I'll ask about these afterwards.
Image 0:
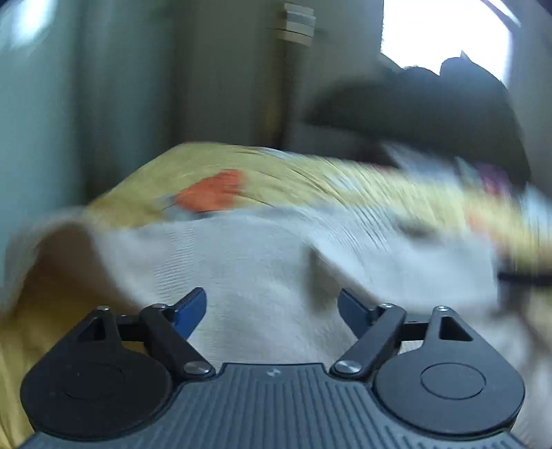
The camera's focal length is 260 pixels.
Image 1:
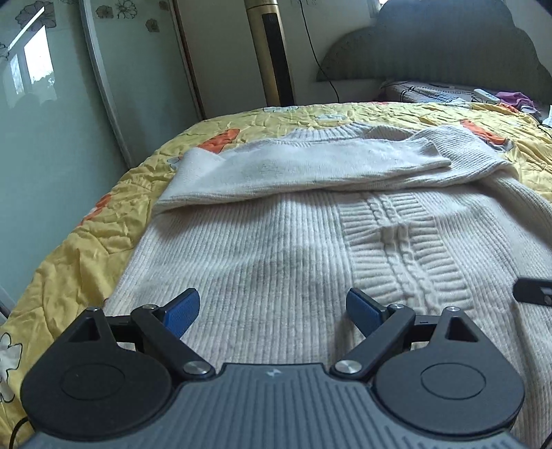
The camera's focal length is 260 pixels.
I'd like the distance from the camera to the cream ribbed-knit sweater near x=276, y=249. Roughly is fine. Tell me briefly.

Somewhere near 21cm.

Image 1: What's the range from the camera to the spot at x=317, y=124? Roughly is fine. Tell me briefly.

About 53cm from the camera.

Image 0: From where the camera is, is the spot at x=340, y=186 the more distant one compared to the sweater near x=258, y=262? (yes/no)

Yes

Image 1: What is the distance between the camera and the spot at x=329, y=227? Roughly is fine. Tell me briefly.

Close to 23cm.

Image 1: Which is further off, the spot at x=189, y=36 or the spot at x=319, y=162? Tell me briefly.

The spot at x=189, y=36 sits farther back.

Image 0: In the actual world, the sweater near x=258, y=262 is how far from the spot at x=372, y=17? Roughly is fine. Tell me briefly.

approx 157cm

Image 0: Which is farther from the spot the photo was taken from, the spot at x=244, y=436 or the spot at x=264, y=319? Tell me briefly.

That's the spot at x=264, y=319.

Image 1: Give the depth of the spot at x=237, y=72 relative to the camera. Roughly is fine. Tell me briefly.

Looks like 133cm.

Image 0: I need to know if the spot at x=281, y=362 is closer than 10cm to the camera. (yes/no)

No

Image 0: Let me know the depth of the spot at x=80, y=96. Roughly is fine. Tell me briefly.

It's 53cm away.

